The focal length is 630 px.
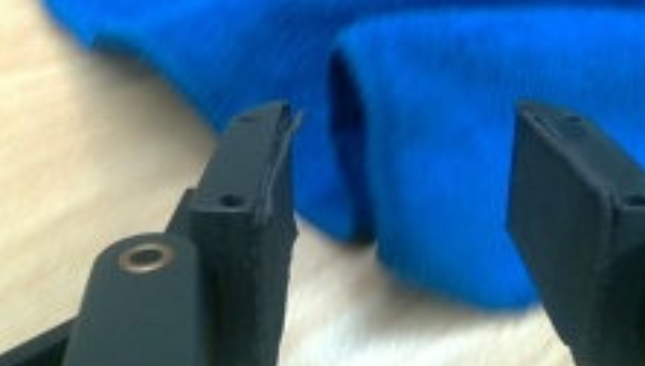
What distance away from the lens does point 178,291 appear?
66mm

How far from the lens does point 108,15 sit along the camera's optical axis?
19.2 centimetres

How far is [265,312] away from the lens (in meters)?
0.079

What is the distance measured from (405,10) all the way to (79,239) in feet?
0.344

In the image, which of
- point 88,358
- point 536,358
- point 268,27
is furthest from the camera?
point 268,27

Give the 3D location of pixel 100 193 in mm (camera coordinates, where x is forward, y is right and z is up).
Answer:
(165, -57, -2)

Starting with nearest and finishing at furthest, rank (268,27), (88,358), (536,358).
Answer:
(88,358), (536,358), (268,27)

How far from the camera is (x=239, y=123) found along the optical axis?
0.094 meters

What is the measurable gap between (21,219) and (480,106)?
12.2 cm

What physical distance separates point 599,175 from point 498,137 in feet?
0.300

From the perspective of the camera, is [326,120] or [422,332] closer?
[422,332]

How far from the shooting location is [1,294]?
151mm

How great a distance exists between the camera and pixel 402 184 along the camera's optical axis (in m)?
0.158

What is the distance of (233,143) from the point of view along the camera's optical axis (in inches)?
3.48

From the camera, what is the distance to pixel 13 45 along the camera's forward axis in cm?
19.0

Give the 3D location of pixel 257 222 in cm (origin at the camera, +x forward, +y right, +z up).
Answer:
(7.4, -0.7, -0.4)

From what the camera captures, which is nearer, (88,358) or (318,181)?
(88,358)

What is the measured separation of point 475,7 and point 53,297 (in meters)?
0.135

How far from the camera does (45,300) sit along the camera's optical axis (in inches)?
5.94

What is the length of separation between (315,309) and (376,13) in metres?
0.081

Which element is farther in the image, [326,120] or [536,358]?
[326,120]

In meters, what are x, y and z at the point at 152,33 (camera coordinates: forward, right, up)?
(0.167, -0.046, 0.040)
